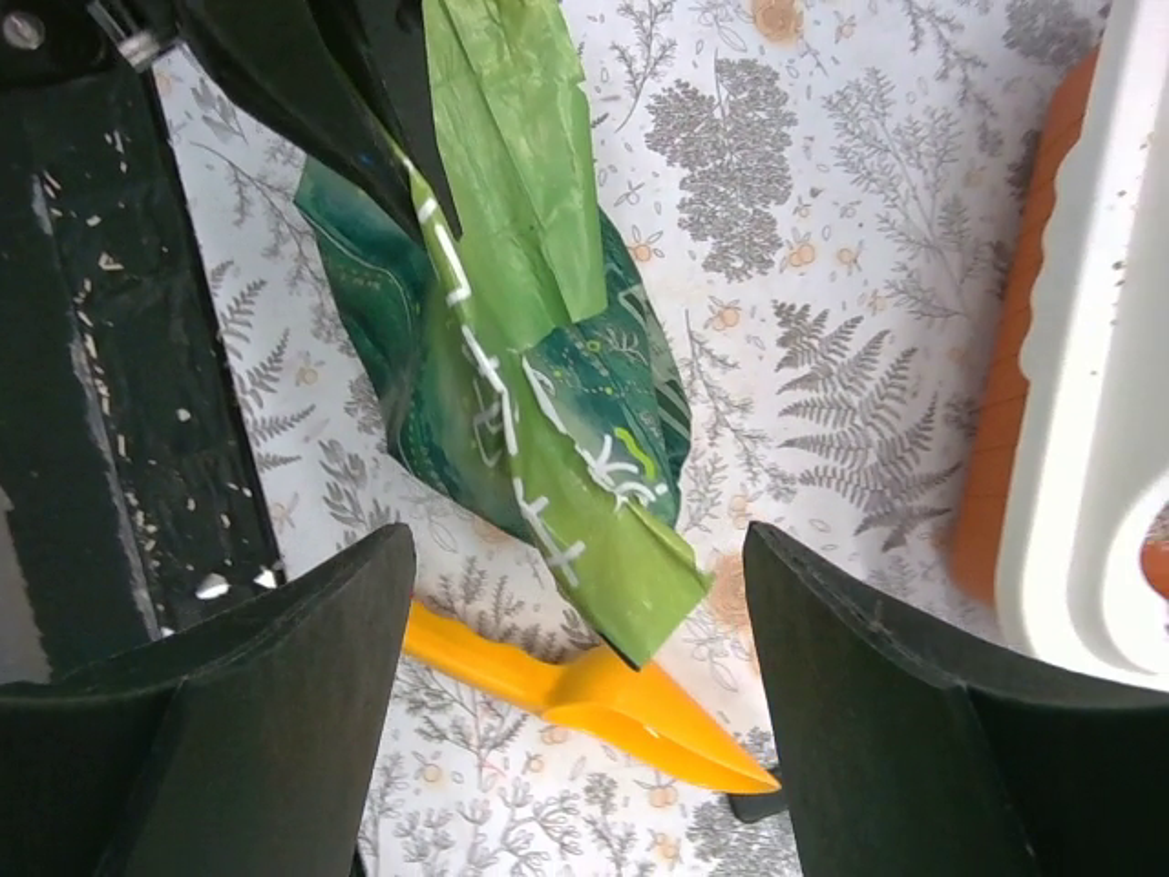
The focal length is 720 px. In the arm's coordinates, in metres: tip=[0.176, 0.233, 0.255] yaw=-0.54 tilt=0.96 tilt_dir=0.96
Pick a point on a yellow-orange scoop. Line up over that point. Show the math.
Yellow-orange scoop: at (640, 711)
Going straight down, the gripper lands at: (556, 528)
Error right in the image: about 0.047 m
Error up in the image: about -0.087 m
Image right, in the arm's axes = (cos(yaw), sin(yaw)) = (cos(-0.54), sin(-0.54)) = (0.858, -0.514)
Image up, in the arm's axes = (-sin(yaw), cos(yaw)) = (0.514, 0.858)
Move = error right * image right + error up * image up = 0.047 * (0.858, -0.514) + (-0.087) * (0.514, 0.858) = (-0.004, -0.099) m
New position = tip + move = (0.176, 0.233) + (-0.004, -0.099) = (0.172, 0.134) m
Length of the move = sqrt((-0.004)^2 + (-0.099)^2) = 0.099 m
Already lined up (within 0.02 m)? 0.099 >= 0.02, so no
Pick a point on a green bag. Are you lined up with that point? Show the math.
Green bag: at (497, 360)
Going straight down, the gripper lands at: (556, 528)
Error right in the image: about -0.019 m
Error up in the image: about 0.051 m
Image right, in the arm's axes = (cos(yaw), sin(yaw)) = (cos(-0.54), sin(-0.54)) = (0.858, -0.514)
Image up, in the arm's axes = (-sin(yaw), cos(yaw)) = (0.514, 0.858)
Move = error right * image right + error up * image up = -0.019 * (0.858, -0.514) + 0.051 * (0.514, 0.858) = (0.010, 0.054) m
New position = tip + move = (0.176, 0.233) + (0.010, 0.054) = (0.186, 0.287) m
Length of the move = sqrt(0.010^2 + 0.054^2) = 0.055 m
Lined up (within 0.02 m)? 0.055 >= 0.02, so no
